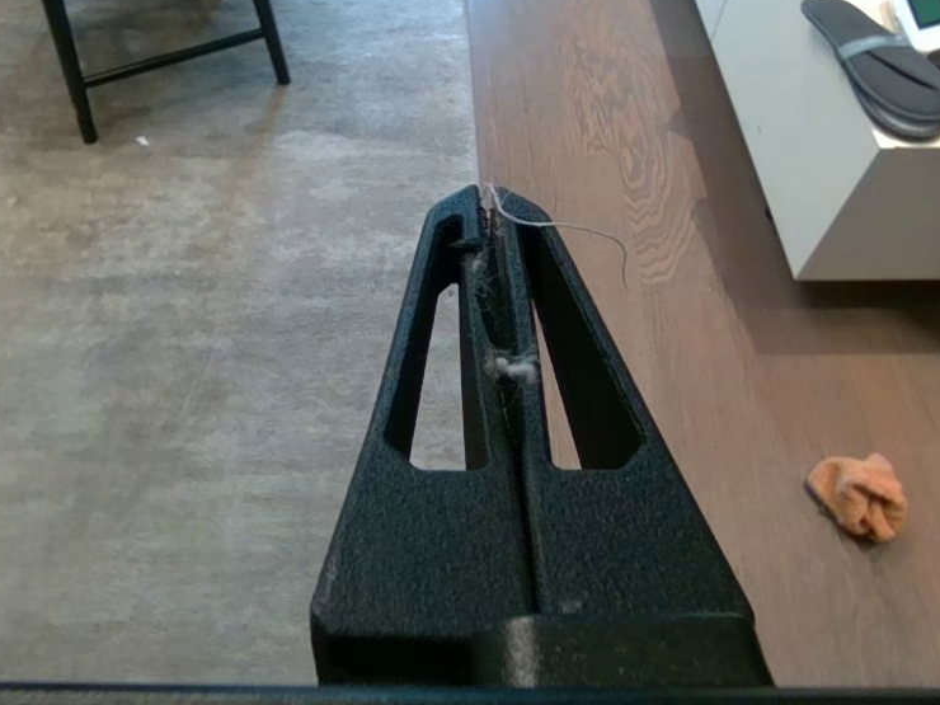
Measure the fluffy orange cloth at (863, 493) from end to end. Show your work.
Actual size ≈ 10.5 cm
Endpoints: (836, 519), (892, 467)
Size in pixels = √((892 − 836)² + (519 − 467)²) = 76 px
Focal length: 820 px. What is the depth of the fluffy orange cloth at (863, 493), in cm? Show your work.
Depth = focal length × actual size / size in pixels = 820 × 10.5 / 76 = 113.3 cm
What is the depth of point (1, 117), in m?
1.640
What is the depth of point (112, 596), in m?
1.097
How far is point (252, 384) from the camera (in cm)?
128.4
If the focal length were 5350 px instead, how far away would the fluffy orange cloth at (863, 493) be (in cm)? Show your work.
Depth = focal length × actual size / size in pixels = 5350 × 10.5 / 76 = 739.1 cm
